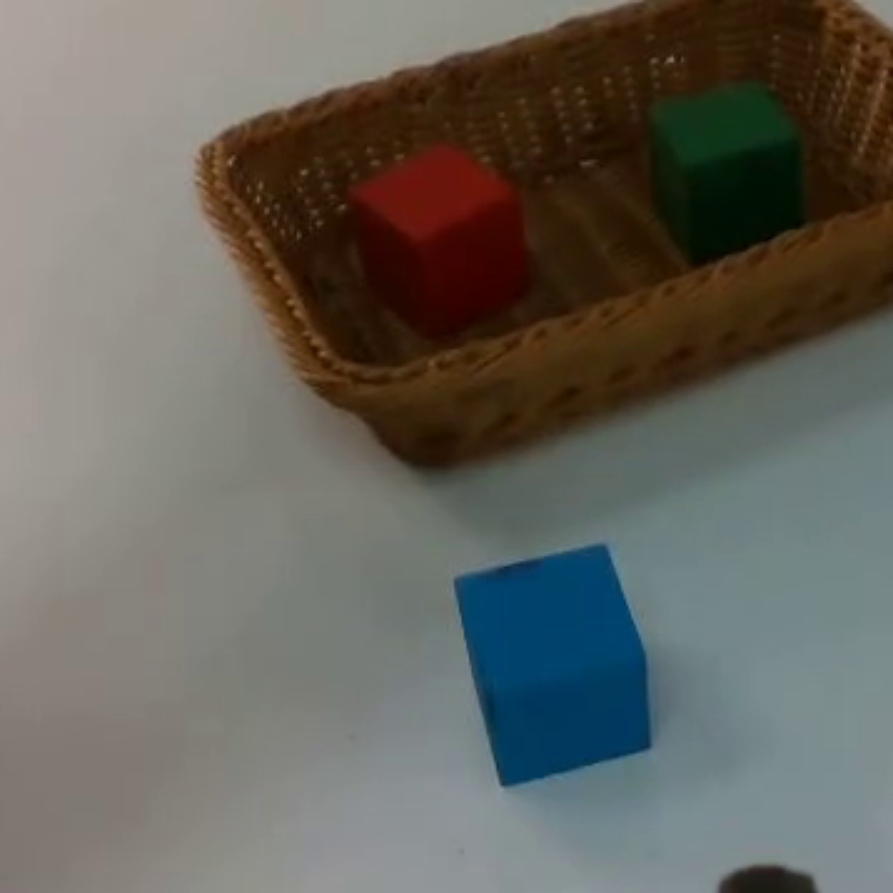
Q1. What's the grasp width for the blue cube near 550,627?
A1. The span of the blue cube near 550,627 from edge to edge is 5.0 cm.

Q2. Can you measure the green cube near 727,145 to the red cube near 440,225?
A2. The green cube near 727,145 and the red cube near 440,225 sit about 12.0 cm from each other.

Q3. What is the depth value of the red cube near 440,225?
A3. In this image, the depth of the red cube near 440,225 is roughly 58.3 cm.

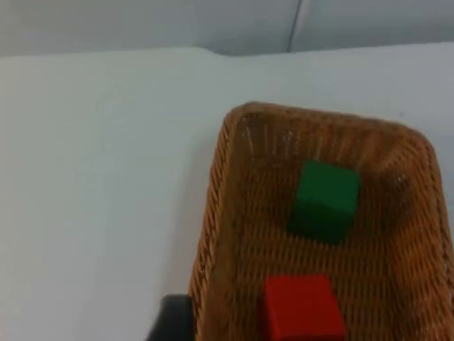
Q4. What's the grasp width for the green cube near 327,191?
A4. The span of the green cube near 327,191 from edge to edge is 4.8 cm.

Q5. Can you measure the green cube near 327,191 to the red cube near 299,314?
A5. The green cube near 327,191 and the red cube near 299,314 sit about 12.3 cm from each other.

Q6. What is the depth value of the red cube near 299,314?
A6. In this image, the depth of the red cube near 299,314 is roughly 40.2 cm.

